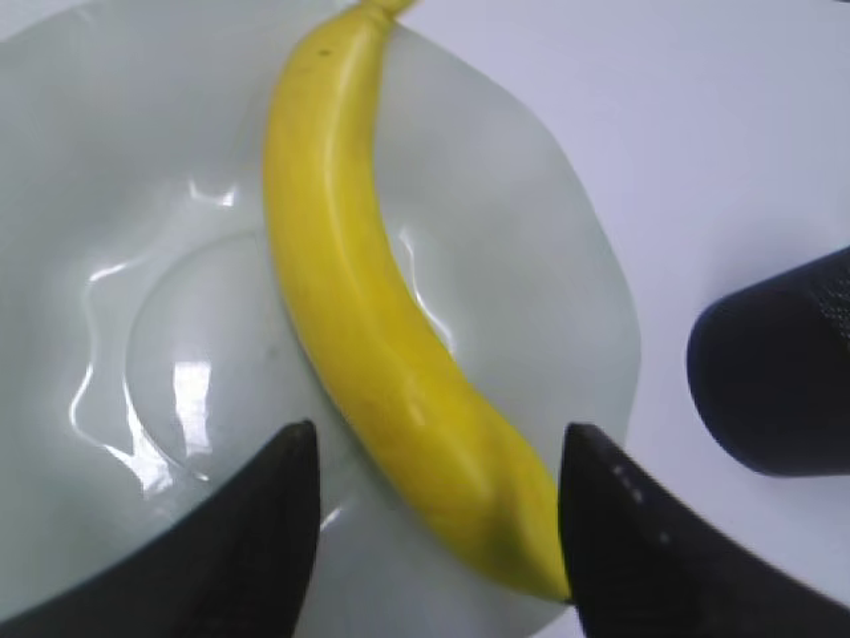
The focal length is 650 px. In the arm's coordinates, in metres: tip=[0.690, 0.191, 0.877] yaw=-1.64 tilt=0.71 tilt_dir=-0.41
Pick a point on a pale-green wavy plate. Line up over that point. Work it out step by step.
Pale-green wavy plate: pixel (133, 198)
Where the gripper would land: (347, 488)
Gap right in the image ~ -0.075 m
Gap up in the image ~ 0.090 m
Image right, in the arm's axes = (cos(yaw), sin(yaw)) = (cos(-1.64), sin(-1.64)) = (-0.069, -0.998)
Image up, in the arm's axes = (-sin(yaw), cos(yaw)) = (0.998, -0.069)
Move = gap right * image right + gap up * image up = -0.075 * (-0.069, -0.998) + 0.090 * (0.998, -0.069) = (0.095, 0.069) m
Target = tip + move = (0.690, 0.191) + (0.095, 0.069) = (0.785, 0.260) m
Length of the move = sqrt(0.095**2 + 0.069**2) = 0.117 m
Lined up to begin with (within 0.02 m)? 0.117 >= 0.02, so no
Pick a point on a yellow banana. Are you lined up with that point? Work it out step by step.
Yellow banana: pixel (360, 307)
Where the gripper would land: (347, 488)
Gap right in the image ~ -0.004 m
Gap up in the image ~ 0.050 m
Image right, in the arm's axes = (cos(yaw), sin(yaw)) = (cos(-1.64), sin(-1.64)) = (-0.069, -0.998)
Image up, in the arm's axes = (-sin(yaw), cos(yaw)) = (0.998, -0.069)
Move = gap right * image right + gap up * image up = -0.004 * (-0.069, -0.998) + 0.050 * (0.998, -0.069) = (0.050, 0.001) m
Target = tip + move = (0.690, 0.191) + (0.050, 0.001) = (0.740, 0.192) m
Length of the move = sqrt(0.050**2 + 0.001**2) = 0.050 m
Lined up (within 0.02 m)? 0.050 >= 0.02, so no
